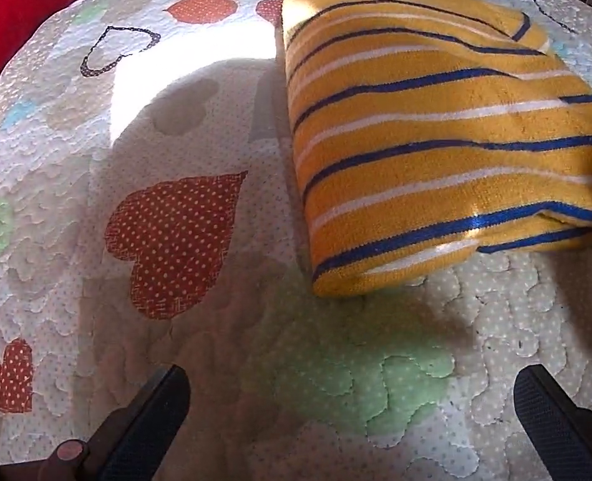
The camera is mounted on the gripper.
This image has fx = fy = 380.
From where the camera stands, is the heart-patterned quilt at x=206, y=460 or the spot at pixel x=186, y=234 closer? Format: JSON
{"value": "heart-patterned quilt at x=206, y=460"}
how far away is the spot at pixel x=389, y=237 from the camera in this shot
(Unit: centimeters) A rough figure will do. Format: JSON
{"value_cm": 15}
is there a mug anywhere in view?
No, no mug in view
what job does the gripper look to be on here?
Probably handling or folding a cloth item
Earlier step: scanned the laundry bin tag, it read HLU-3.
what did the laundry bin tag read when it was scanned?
The laundry bin tag read HLU-3.
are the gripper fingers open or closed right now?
Open
